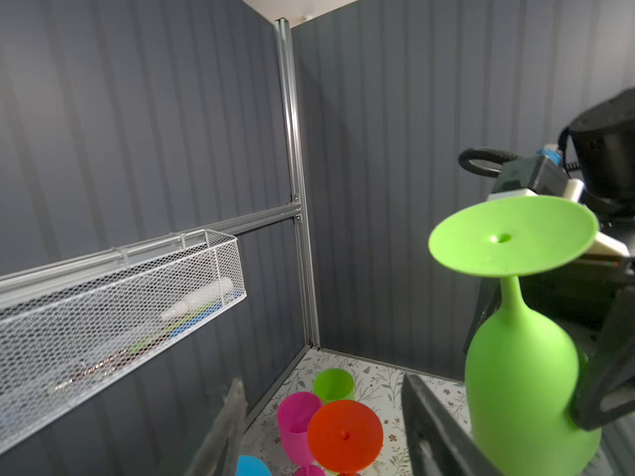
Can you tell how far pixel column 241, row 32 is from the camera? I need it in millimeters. 645 mm
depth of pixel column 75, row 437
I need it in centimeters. 38.7 cm
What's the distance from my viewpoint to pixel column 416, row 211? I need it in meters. 0.714 m
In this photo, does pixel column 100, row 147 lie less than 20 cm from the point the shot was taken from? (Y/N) N
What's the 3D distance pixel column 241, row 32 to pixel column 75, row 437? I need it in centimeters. 79.0 cm
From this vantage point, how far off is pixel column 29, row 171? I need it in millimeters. 337 mm
